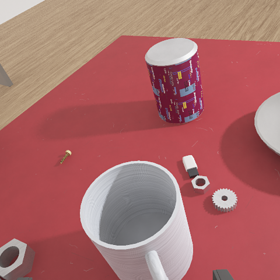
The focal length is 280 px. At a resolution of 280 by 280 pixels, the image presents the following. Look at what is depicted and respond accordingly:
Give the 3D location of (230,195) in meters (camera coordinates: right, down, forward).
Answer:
(0.102, 0.063, 0.314)

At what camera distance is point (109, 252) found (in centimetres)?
21.6

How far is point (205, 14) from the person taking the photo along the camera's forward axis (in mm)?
2619

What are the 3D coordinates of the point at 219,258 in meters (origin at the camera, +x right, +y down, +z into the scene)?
(0.079, 0.117, 0.275)

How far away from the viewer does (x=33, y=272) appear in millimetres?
312

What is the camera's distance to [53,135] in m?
0.49

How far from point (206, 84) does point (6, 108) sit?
211.4cm

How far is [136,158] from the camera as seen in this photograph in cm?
40.3

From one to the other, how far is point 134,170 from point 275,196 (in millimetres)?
162

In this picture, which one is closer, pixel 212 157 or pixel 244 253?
pixel 244 253

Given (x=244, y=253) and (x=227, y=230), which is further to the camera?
(x=227, y=230)

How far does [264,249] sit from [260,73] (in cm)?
31.8

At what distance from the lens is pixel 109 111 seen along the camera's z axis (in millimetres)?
507

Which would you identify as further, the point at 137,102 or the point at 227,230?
the point at 137,102

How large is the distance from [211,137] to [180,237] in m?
0.20

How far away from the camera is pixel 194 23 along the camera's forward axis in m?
2.53

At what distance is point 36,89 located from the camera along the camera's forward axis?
7.688ft
